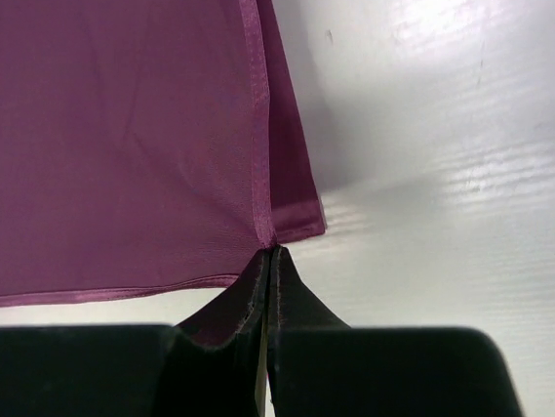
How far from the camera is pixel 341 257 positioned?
213mm

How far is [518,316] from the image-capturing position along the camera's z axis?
0.641 feet

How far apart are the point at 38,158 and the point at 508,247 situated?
0.919 feet

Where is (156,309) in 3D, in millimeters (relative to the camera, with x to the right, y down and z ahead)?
(-82, 68, 264)

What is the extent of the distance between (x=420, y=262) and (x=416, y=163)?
5.3cm

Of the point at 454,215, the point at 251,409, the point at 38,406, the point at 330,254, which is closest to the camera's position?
the point at 38,406

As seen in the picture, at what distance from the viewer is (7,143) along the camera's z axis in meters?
0.252

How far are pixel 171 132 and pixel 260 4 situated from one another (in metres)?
0.082

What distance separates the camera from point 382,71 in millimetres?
177

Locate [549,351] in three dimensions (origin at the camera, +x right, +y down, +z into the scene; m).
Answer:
(0.142, 0.074, 0.196)

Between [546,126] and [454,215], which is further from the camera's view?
[454,215]

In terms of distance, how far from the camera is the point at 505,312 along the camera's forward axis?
19.6 cm

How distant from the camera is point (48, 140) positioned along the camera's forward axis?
0.798 feet

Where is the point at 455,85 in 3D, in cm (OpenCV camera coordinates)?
(8.0, -5.5, 17.1)

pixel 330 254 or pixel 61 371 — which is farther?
pixel 330 254

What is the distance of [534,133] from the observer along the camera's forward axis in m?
0.168

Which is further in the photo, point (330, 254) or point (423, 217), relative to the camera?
point (330, 254)

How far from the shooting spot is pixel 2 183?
26.2 cm

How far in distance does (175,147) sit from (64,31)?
0.090m

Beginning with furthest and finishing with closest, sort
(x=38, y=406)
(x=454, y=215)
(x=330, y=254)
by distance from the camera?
1. (x=330, y=254)
2. (x=454, y=215)
3. (x=38, y=406)

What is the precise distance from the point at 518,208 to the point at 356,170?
7.9cm

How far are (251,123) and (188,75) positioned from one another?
4.2cm

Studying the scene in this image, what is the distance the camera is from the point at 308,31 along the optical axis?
0.181 metres
